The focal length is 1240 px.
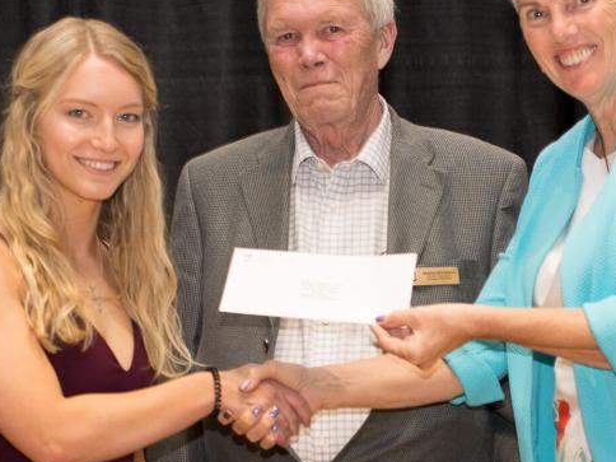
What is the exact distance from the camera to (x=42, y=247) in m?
2.46

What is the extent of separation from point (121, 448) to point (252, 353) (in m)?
0.55

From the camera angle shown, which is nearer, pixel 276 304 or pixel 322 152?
pixel 276 304

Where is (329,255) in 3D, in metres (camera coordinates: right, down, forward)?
(0.05, 0.05, 2.64)

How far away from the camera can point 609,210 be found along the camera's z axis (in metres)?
2.21

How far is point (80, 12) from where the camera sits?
14.0ft

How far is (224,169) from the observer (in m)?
3.02

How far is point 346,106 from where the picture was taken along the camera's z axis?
9.75ft

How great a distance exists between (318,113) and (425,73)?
123cm

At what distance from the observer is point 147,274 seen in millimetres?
2714

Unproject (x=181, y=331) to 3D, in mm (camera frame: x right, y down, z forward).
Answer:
(-293, 233, 2877)

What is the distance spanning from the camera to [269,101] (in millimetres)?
4195

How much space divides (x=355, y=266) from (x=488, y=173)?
643 mm

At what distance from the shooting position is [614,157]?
2.44m

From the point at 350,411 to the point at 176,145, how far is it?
1.62 m

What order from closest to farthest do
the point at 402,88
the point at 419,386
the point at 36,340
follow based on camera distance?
the point at 36,340, the point at 419,386, the point at 402,88

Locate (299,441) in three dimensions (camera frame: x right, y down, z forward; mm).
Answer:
(-19, 485, 2849)

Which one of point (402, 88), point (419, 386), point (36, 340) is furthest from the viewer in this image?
point (402, 88)

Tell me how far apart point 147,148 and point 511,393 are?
3.22ft

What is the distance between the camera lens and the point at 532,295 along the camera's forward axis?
2.48m

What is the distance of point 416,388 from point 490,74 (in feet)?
5.39

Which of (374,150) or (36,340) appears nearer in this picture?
(36,340)

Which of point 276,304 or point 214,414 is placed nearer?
point 276,304
